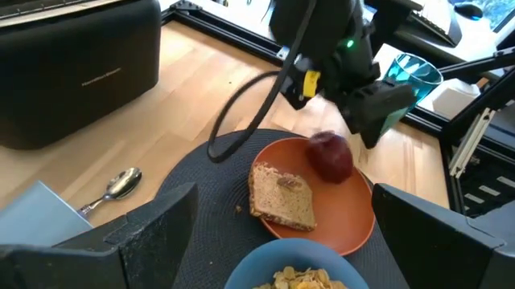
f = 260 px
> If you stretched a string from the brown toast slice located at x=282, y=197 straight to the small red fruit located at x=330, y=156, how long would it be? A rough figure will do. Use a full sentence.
Measured in 3D, the distance from the brown toast slice located at x=282, y=197 to the small red fruit located at x=330, y=156 is 4 inches.
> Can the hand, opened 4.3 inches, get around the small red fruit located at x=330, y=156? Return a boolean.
True
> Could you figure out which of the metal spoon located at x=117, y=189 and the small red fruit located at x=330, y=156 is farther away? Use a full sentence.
For the metal spoon located at x=117, y=189 versus the small red fruit located at x=330, y=156, the deeper object is the small red fruit.
